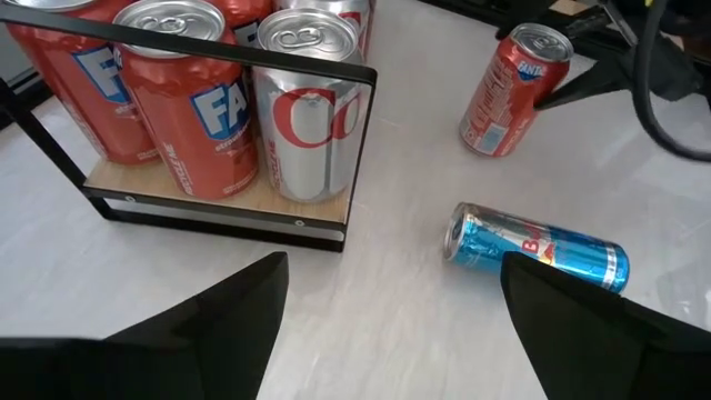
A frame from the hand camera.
Input: How far should you strafe to line up with the red can?
Output: right: 0.120 metres
Input: Up or down relative to the camera picture to get the arm pointing at the red can?
Output: up
Input: How far off is the red can from whoever took this picture?
Output: 0.302 metres
